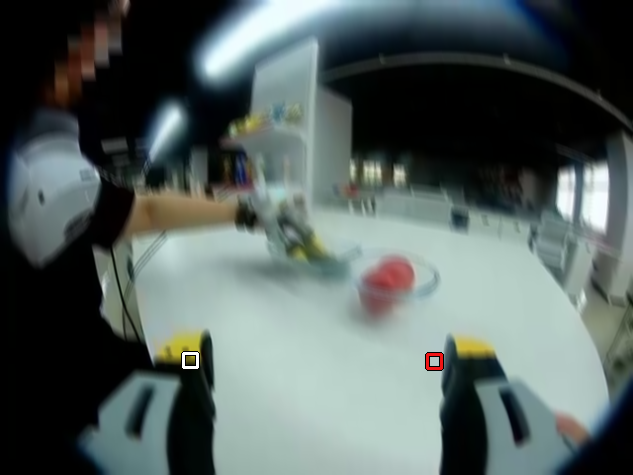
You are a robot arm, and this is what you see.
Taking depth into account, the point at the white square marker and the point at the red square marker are 26.4 centimetres apart.
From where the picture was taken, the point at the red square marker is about 20.6 centimetres away.
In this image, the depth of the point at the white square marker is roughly 6.7 centimetres.
